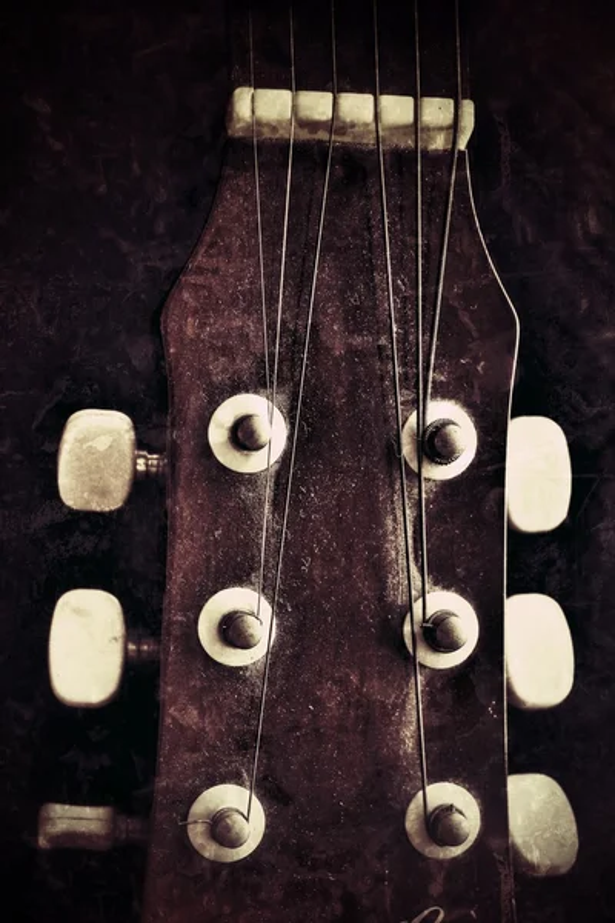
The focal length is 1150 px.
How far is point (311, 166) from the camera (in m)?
0.200
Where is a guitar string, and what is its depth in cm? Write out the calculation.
Position in the image: (257, 206)
Edges: (248, 13), (262, 589)
Apparent size = √((262 − 248)² + (589 − 13)²) = 576 px
Physical size ≈ 10.0 cm
Distance = focal length × physical size / apparent size = 1150 × 10.0 / 576 = 20.0 cm
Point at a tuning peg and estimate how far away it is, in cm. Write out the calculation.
Position in the image: (91, 648)
Edges: (86, 706), (97, 589)
Apparent size = √((97 − 86)² + (706 − 589)²) = 118 px
Physical size ≈ 2.0 cm
Distance = focal length × physical size / apparent size = 1150 × 2.0 / 118 = 19.5 cm
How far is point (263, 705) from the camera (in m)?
0.198
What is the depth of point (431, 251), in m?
0.201
